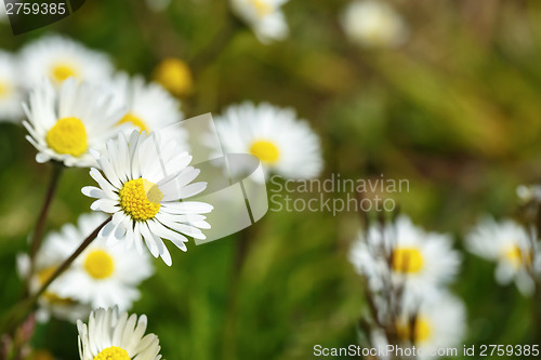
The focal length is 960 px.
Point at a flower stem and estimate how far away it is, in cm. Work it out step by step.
Pixel: (43, 213)
Opposite edges: (28, 278), (58, 162)
Apparent size = √((58 − 28)² + (278 − 162)²) = 120 px
Real size ≈ 2.3 cm
Depth = focal length × real size ÷ apparent size = 960 × 2.3 ÷ 120 = 18.4 cm
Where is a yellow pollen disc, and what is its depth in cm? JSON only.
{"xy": [141, 199], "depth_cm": 16.9}
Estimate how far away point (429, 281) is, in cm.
25.6
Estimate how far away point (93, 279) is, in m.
0.22
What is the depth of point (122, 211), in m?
0.17
